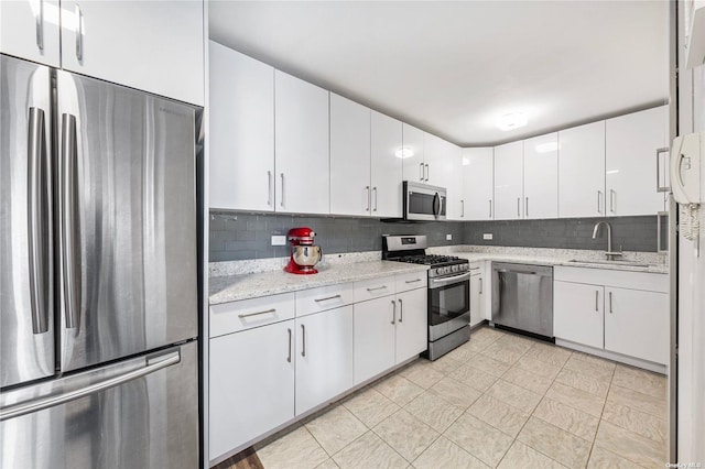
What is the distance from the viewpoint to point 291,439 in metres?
1.65

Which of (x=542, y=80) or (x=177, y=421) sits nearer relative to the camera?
(x=177, y=421)

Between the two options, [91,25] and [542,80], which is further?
[542,80]

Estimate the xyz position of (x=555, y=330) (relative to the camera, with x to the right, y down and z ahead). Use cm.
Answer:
(217, 103, 288)

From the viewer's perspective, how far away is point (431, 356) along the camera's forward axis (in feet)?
8.44

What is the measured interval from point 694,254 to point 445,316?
2015 millimetres

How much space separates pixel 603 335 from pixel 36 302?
12.9 feet

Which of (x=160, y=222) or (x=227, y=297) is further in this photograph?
(x=227, y=297)

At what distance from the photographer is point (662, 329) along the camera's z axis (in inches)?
90.3

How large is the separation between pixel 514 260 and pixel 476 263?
1.36ft

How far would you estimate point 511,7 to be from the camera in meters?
1.45

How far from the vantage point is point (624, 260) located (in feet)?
9.64

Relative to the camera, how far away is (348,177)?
2.33 meters

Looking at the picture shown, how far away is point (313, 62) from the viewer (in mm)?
1961

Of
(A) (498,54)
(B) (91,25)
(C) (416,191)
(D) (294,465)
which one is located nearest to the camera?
(B) (91,25)

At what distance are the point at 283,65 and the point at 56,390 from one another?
2.18m

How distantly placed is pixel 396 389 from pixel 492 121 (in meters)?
2.90

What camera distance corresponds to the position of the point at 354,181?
7.79ft

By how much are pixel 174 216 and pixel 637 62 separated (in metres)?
3.12

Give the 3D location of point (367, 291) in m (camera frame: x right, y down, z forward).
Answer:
(0.11, 0.44, 2.08)

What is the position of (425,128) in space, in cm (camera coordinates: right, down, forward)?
(88, -128, 325)

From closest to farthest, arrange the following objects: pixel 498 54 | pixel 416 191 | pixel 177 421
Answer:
pixel 177 421
pixel 498 54
pixel 416 191

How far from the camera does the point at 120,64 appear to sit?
1081 millimetres
